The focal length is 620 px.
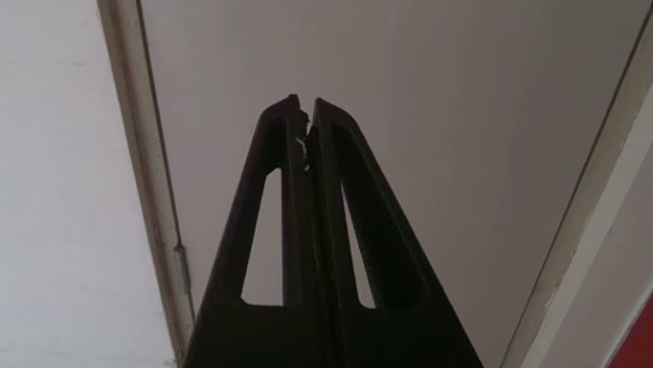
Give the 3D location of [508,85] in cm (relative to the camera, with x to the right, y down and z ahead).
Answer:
(19.0, -10.5, 68.2)

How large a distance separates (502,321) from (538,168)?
313 mm

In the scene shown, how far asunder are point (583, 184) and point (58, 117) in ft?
2.03

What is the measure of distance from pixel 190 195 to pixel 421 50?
351mm

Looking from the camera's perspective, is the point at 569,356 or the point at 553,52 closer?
the point at 553,52

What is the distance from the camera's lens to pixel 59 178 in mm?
749

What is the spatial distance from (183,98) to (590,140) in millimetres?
458

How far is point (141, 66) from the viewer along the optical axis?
26.29 inches

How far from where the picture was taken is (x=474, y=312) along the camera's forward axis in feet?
3.17

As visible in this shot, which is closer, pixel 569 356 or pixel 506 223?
pixel 506 223

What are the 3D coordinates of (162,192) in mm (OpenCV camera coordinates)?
(-215, 10, 804)

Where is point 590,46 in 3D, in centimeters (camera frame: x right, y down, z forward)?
(26.0, -13.8, 64.9)

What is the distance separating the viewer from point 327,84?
68.2cm

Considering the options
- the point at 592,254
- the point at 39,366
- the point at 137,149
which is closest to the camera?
the point at 137,149

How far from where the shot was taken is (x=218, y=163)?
0.77m

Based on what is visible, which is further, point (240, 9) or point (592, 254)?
point (592, 254)

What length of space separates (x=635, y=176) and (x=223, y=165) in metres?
0.46

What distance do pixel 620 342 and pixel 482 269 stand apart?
0.23 metres

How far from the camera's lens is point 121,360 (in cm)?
104.7

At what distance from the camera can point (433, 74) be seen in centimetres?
67.2

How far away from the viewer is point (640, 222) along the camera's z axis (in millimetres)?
778

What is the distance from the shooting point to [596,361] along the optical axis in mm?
983

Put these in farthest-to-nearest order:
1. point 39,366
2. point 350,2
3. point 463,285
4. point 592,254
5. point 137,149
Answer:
1. point 39,366
2. point 463,285
3. point 592,254
4. point 137,149
5. point 350,2
